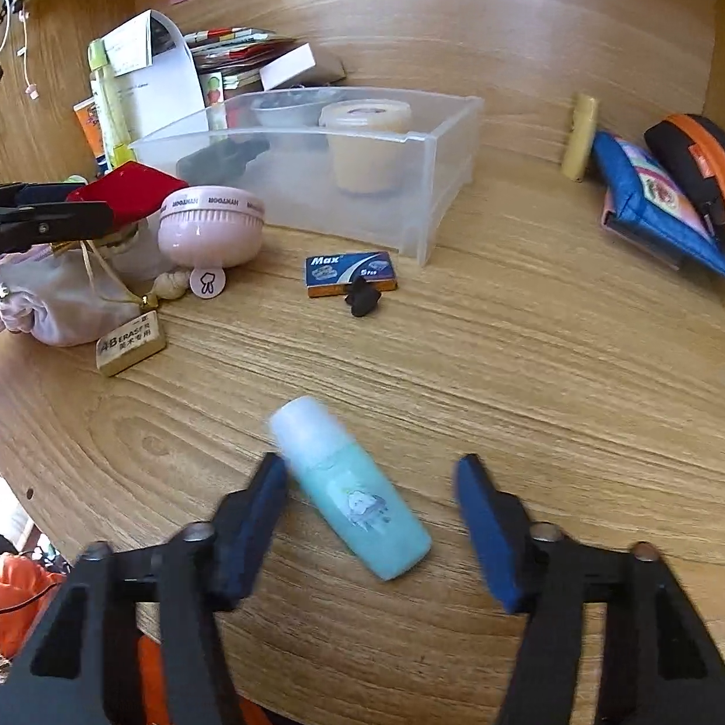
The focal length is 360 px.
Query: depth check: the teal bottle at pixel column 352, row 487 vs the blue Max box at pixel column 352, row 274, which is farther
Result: The more distant is the blue Max box.
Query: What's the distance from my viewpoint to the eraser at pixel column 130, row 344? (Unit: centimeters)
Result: Somewhere near 15.3 cm.
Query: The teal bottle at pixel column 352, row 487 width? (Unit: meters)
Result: Approximately 0.024 m.
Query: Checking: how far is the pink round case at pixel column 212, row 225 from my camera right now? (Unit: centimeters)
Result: The pink round case at pixel column 212, row 225 sits about 15.3 cm away.
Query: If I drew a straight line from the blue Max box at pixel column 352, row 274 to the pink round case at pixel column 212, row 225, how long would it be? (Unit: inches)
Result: Estimated: 3.0 in.
